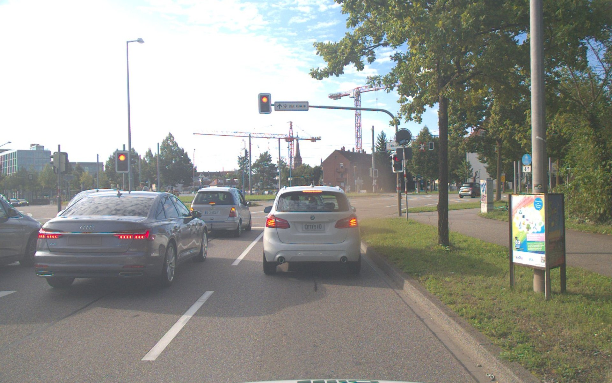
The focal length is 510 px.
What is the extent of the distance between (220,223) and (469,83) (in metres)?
8.44

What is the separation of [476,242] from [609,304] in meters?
6.34

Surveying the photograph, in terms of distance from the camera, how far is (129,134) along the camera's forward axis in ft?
97.0

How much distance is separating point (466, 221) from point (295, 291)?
13.1 metres

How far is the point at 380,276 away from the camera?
9109 millimetres

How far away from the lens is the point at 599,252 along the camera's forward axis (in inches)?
392

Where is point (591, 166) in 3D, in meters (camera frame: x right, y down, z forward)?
(7.60, -0.57, 13.95)

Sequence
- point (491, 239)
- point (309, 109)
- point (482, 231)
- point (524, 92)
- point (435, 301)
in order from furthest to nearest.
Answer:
point (309, 109)
point (482, 231)
point (491, 239)
point (524, 92)
point (435, 301)

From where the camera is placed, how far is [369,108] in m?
26.8

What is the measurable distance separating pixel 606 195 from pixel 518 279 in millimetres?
8046

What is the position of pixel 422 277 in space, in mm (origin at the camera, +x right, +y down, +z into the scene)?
(1705, 1298, 7842)

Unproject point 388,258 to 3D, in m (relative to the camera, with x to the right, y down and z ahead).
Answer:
(1.54, 1.32, 10.18)

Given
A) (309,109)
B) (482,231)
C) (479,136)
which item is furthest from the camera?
(479,136)

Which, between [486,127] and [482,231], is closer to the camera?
[482,231]

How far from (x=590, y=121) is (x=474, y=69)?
592cm

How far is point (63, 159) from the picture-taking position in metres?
24.3

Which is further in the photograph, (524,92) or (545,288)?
(524,92)

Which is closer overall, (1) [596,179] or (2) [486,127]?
(1) [596,179]

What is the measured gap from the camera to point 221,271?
9749 millimetres

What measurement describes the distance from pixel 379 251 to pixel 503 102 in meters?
4.61

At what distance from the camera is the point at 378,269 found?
9925 mm

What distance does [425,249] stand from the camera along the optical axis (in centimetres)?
1097

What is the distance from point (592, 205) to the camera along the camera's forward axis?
13.5m
